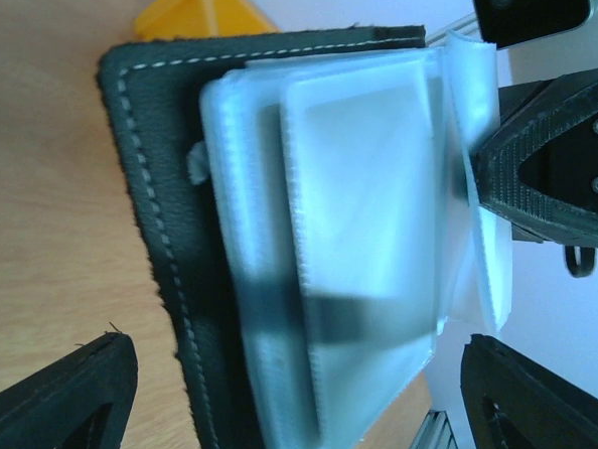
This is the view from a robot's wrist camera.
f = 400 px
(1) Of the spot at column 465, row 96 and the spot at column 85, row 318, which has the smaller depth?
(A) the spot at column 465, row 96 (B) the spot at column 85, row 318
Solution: (A)
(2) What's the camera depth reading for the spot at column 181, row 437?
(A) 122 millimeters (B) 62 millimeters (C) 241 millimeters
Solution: (C)
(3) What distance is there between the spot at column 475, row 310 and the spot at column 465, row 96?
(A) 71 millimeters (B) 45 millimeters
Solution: (A)
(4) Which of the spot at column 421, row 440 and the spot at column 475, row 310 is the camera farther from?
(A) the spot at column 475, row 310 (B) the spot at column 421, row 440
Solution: (B)
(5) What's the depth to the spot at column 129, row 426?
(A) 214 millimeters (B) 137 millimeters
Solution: (A)
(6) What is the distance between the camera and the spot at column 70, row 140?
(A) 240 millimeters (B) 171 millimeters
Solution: (A)
